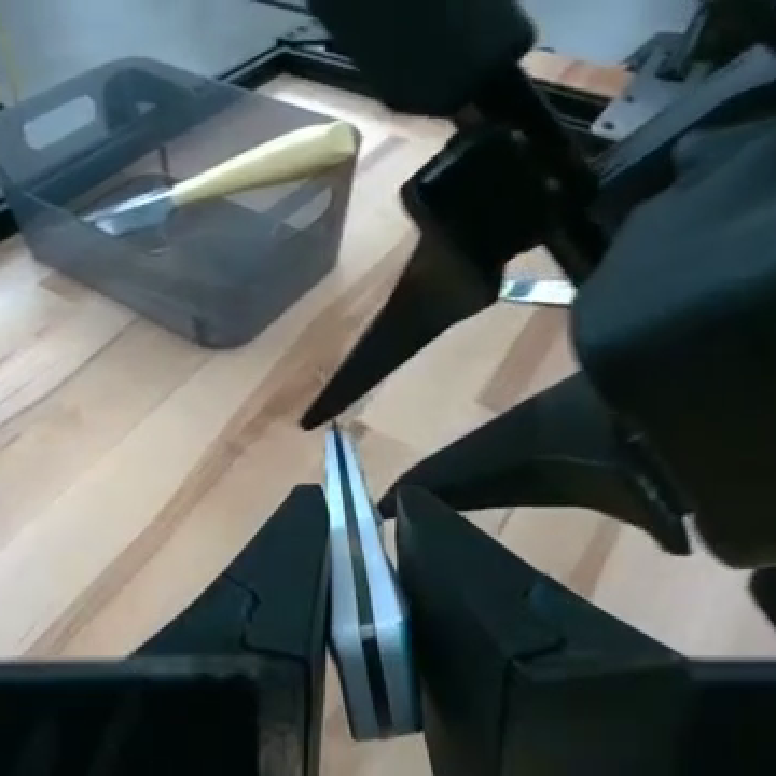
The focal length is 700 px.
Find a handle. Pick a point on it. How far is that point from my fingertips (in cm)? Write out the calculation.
Where the fingertips would meet: at (362, 516), depth ≈ 11.0 cm
Handle: at (317, 147), depth ≈ 36.8 cm
Ahead = object depth - fingertip depth = 36.8 - 11.0 = 25.8 cm
Right of the fingertips ≈ 0.1 cm
Down from the fingertips ≈ -14.9 cm
Distance = √(ahead² + right² + down²) = √(25.8² + 0.1² + (-14.9)²) = 29.8 cm
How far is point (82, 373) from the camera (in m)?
0.38
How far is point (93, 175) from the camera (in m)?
0.48
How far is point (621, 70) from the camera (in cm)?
61.1
